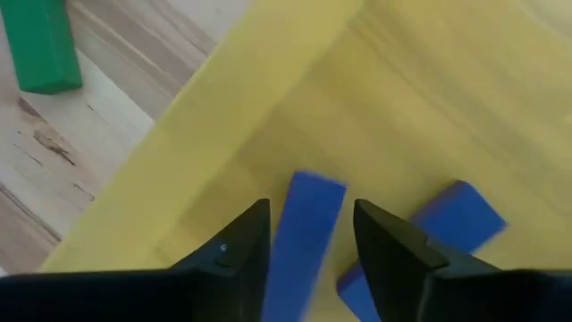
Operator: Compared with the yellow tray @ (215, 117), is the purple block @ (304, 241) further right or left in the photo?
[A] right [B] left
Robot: [A]
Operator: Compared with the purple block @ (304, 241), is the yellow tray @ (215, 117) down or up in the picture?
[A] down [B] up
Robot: [B]
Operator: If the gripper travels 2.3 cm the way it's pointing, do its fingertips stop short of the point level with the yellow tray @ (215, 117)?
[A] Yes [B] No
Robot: [A]
